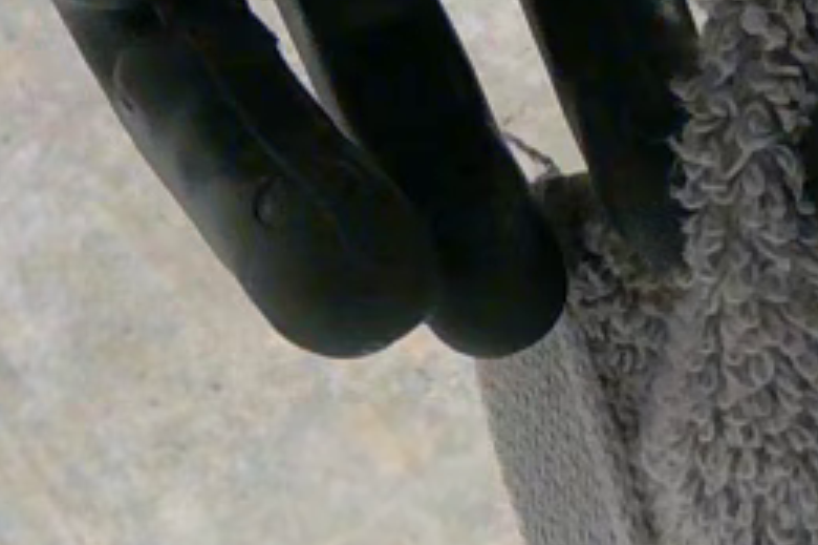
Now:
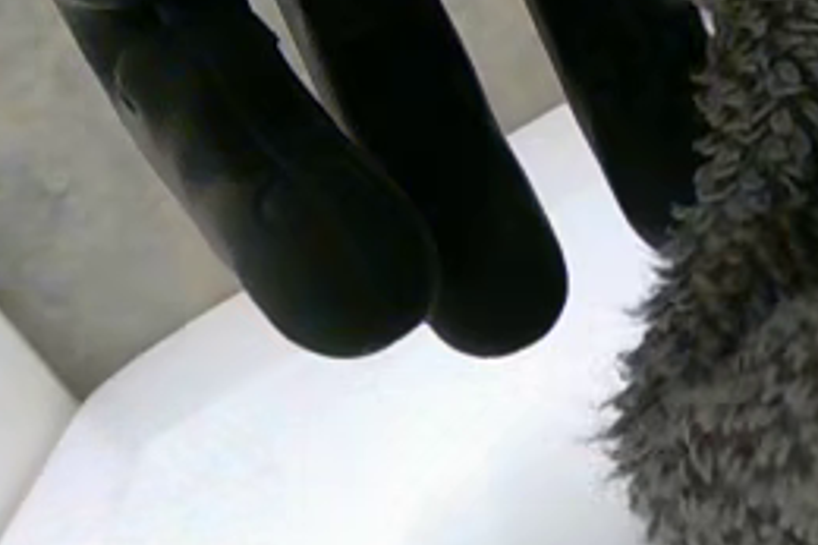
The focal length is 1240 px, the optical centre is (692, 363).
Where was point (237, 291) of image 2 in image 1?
out of view
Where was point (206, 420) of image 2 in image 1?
out of view
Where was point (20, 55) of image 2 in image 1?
out of view
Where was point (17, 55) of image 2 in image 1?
out of view
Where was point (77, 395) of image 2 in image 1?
out of view
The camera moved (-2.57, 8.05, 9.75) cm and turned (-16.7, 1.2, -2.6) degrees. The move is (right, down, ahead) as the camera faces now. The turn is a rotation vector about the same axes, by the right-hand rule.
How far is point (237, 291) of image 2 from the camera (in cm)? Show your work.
Same point in image 1: out of view, so can't triangulate
Estimated depth ≈ 58.6 cm
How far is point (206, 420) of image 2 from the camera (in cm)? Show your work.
Same point in image 1: out of view, so can't triangulate
Estimated depth ≈ 44.5 cm
